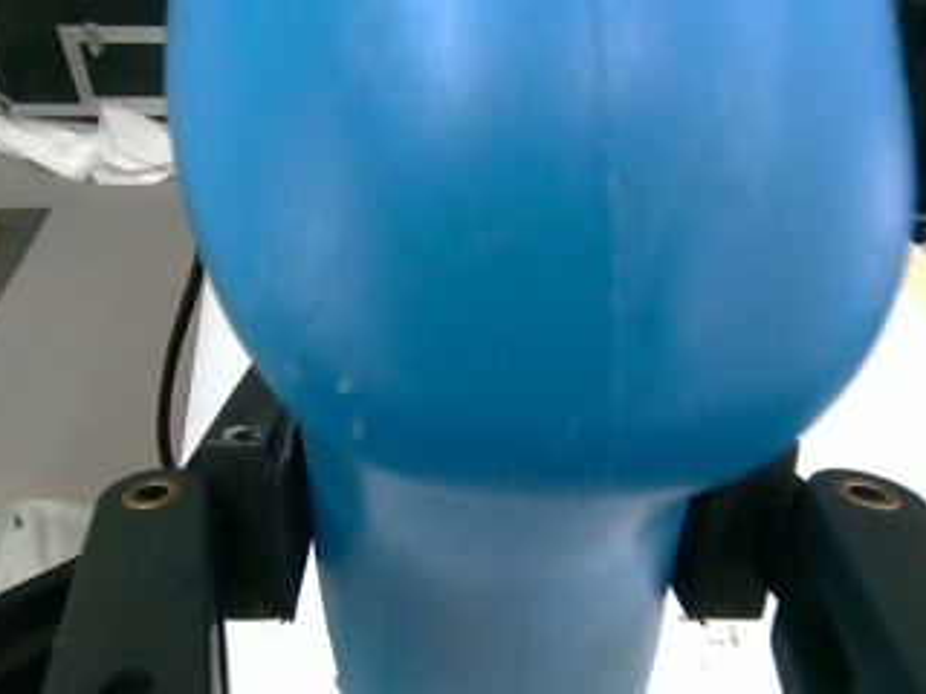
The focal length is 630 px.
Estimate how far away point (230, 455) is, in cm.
7.3
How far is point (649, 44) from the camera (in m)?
0.038
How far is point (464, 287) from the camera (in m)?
0.042
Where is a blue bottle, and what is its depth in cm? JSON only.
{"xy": [548, 206], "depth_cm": 4.0}
